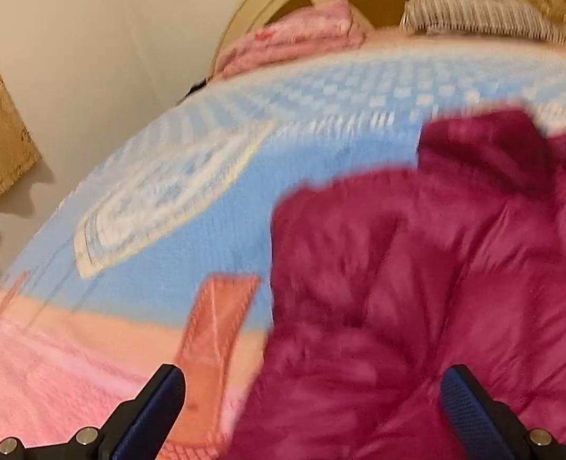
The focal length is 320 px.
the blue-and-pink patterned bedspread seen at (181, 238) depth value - 0.32 m
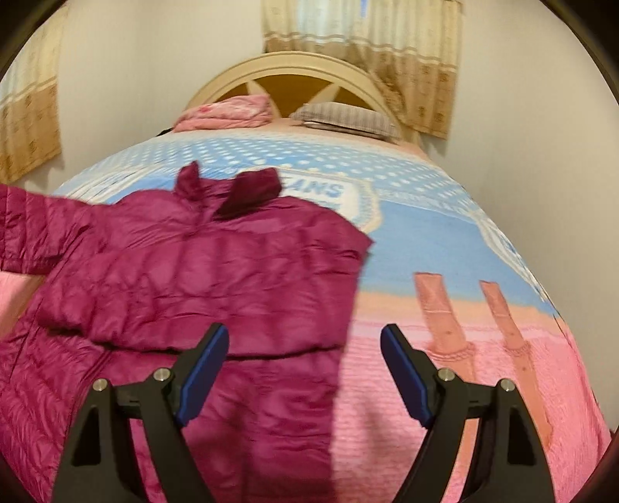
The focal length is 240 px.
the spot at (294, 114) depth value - 1.19 m
